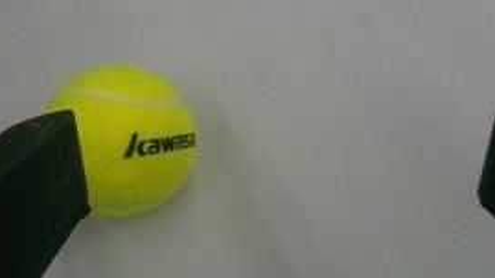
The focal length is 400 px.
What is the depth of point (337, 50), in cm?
25.7
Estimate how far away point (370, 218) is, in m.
0.199
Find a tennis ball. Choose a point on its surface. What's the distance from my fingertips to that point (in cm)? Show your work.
Where the fingertips would meet: at (284, 161), depth ~ 11.2 cm
Tennis ball: at (133, 115), depth ~ 15.3 cm
Ahead = object depth - fingertip depth = 15.3 - 11.2 = 4.1 cm
Right of the fingertips ~ -5.5 cm
Down from the fingertips ~ -1.5 cm
Total distance = sqrt(ahead**2 + right**2 + down**2) = sqrt(4.1**2 + (-5.5)**2 + (-1.5)**2) = 7.0 cm
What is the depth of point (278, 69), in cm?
24.7
